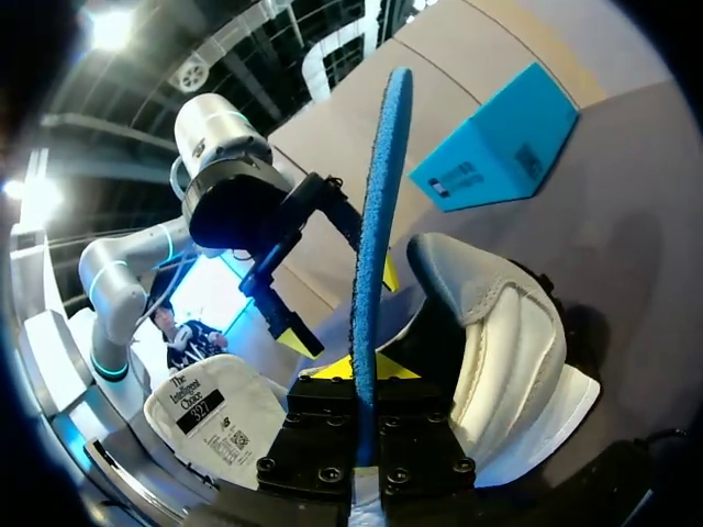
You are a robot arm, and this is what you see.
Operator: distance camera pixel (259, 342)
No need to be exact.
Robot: 1.8 meters
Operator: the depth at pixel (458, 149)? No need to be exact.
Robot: 0.3 meters
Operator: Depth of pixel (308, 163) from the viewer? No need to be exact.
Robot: 1.5 meters
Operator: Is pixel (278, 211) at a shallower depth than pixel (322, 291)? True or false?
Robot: true
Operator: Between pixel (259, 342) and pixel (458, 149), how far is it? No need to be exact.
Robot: 2.0 meters
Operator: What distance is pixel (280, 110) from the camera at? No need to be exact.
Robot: 4.7 meters
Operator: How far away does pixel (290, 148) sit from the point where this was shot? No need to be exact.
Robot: 1.4 meters
